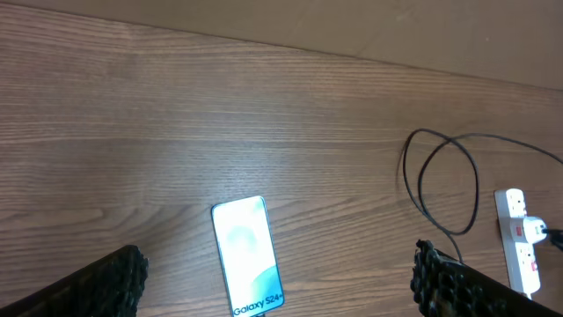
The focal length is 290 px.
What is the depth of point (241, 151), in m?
0.43
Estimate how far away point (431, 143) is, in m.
0.57
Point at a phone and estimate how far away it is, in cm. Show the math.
Position in the image: (244, 242)
Edge pixels: (222, 262), (273, 252)
Span in pixels = √((273 - 222)² + (262 - 252)²) = 52 px
Physical span ≈ 7.3 cm
Distance = focal length × physical span / span in pixels = 290 × 7.3 / 52 = 40.7 cm
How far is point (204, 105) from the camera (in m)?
0.42
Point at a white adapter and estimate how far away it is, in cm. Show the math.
Position in the image: (522, 228)
Edge pixels: (516, 189), (534, 291)
Span in pixels = √((534 - 516)² + (291 - 189)²) = 104 px
Physical span ≈ 20.6 cm
Distance = focal length × physical span / span in pixels = 290 × 20.6 / 104 = 57.4 cm
